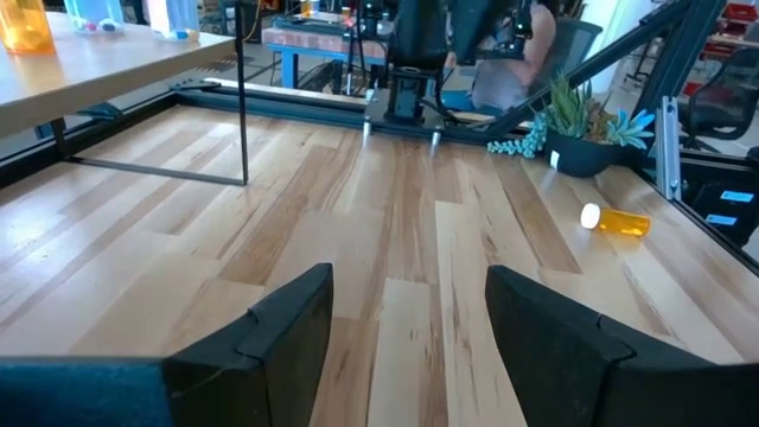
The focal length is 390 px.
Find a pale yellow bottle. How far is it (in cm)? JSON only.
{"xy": [599, 218], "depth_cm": 40.9}
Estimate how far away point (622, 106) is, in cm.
55.4
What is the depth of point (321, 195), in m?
0.416
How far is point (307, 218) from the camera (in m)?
0.373
